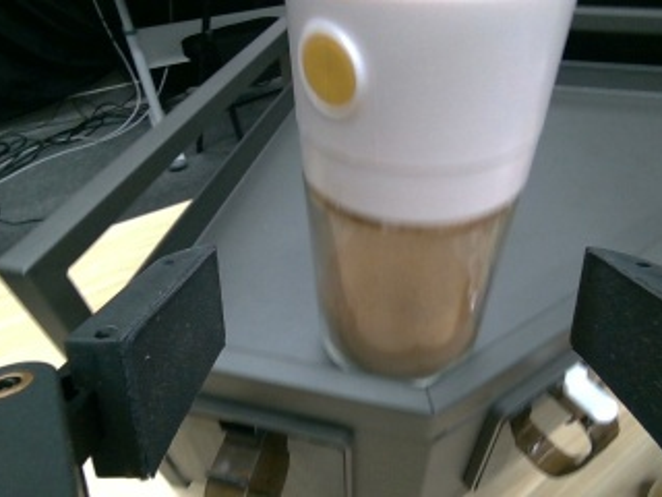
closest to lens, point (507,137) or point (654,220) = Point (507,137)
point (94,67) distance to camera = 2.38 metres
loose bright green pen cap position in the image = Not found
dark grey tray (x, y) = (644,156)
